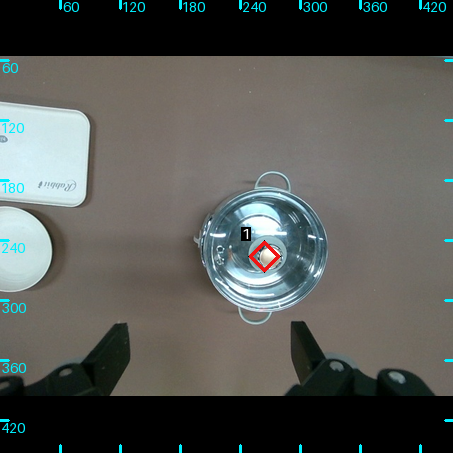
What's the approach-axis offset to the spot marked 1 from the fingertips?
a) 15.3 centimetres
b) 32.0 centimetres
b
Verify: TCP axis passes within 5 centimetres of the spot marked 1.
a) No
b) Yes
a
